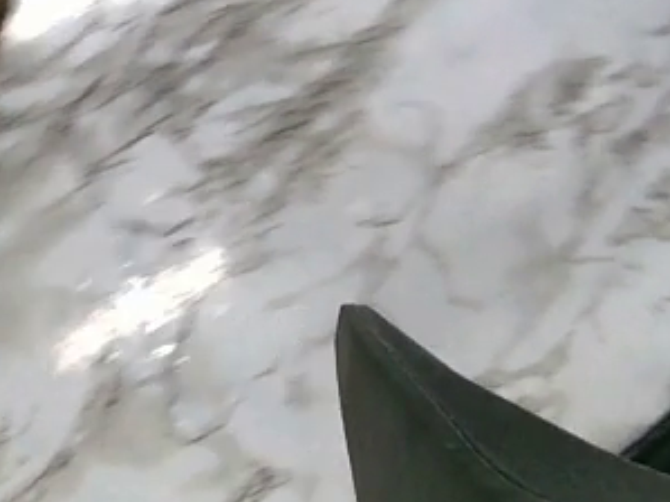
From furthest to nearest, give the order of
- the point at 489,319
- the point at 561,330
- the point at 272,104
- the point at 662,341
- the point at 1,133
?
the point at 662,341
the point at 561,330
the point at 489,319
the point at 272,104
the point at 1,133

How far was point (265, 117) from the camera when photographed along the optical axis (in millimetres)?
383

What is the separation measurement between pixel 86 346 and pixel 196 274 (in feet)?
0.183

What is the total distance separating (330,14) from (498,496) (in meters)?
0.346

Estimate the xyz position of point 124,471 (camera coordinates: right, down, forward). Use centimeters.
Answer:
(-8.8, 9.2, 35.9)

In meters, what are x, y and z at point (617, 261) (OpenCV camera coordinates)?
(0.154, 0.005, 0.517)

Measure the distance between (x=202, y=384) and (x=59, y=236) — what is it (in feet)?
0.299

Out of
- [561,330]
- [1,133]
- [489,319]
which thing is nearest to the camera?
[1,133]

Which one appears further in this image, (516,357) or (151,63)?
(516,357)

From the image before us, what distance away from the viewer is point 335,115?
0.403 m

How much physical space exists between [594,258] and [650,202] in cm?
5.4

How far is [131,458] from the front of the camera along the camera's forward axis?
36.0 centimetres

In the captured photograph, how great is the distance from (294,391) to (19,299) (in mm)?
135

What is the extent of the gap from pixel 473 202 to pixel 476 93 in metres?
0.055

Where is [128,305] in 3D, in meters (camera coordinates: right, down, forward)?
(-0.085, 0.023, 0.354)

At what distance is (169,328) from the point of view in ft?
1.198

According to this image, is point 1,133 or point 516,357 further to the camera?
point 516,357

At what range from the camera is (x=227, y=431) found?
385 millimetres

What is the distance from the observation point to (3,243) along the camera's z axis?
0.322 metres

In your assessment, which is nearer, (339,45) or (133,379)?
(133,379)

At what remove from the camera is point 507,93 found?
461 millimetres

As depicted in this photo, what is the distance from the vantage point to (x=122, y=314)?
35.2 cm

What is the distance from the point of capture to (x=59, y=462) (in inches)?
13.49
